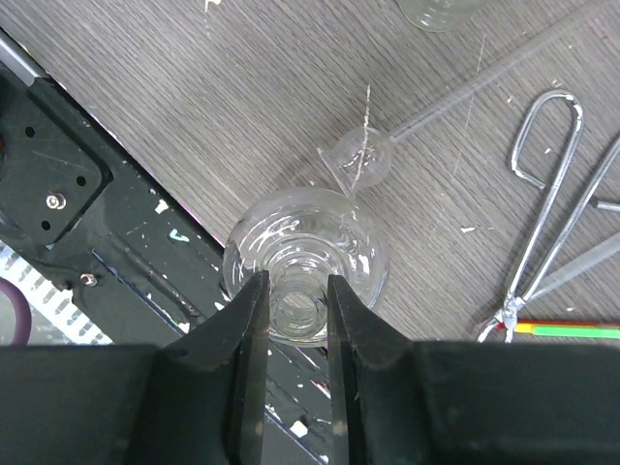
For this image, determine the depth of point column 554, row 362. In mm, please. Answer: 34 mm
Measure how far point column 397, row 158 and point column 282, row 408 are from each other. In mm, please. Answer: 183 mm
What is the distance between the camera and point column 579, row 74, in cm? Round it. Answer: 19 cm
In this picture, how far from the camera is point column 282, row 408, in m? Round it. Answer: 0.26 m
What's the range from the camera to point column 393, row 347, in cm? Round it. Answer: 8 cm
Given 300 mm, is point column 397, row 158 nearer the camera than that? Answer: yes
